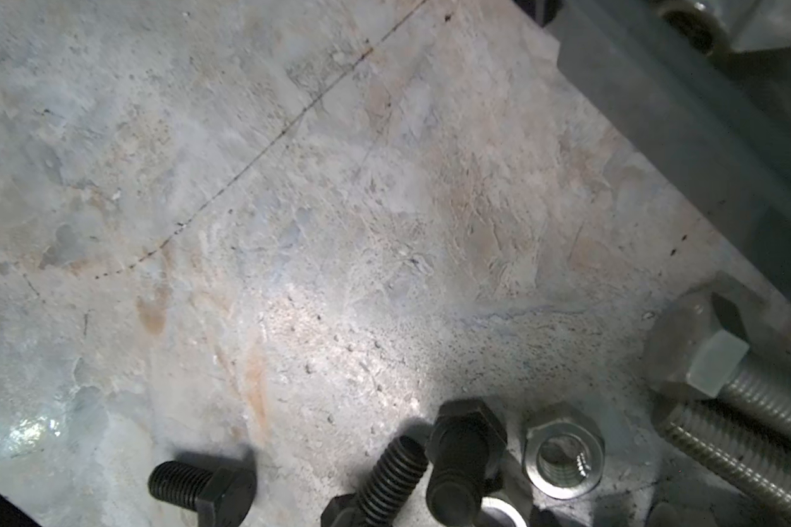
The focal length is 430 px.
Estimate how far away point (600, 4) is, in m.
0.069
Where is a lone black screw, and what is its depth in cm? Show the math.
Pixel: (208, 494)
Edge pixels: (150, 494), (252, 503)
Span in pixels = √((252 - 150)² + (503 - 494)²) = 102 px
Real span ≈ 3.3 cm
Distance = focal length · real span / span in pixels = 430 · 3.3 / 102 = 13.9 cm
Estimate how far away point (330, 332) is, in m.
0.134
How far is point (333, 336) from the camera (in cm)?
13.4
